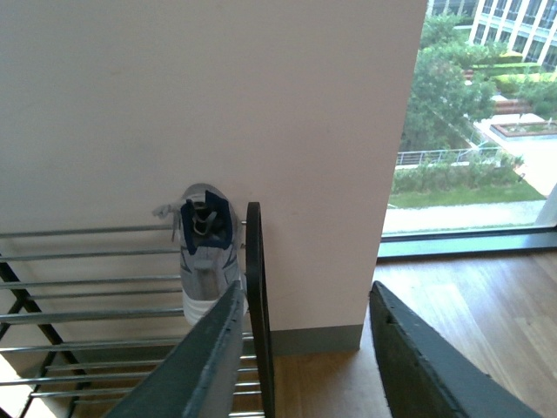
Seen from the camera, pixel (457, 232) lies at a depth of 129 centimetres.
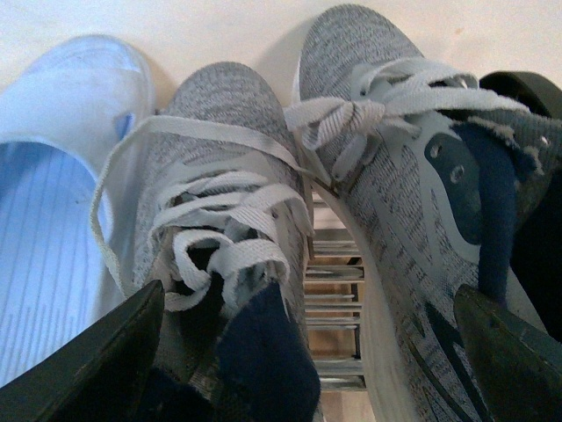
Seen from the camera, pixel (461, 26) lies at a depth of 23 centimetres.
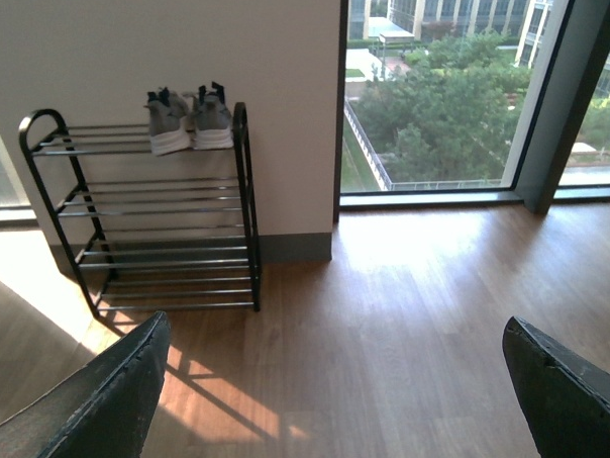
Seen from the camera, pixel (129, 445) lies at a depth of 8 centimetres.
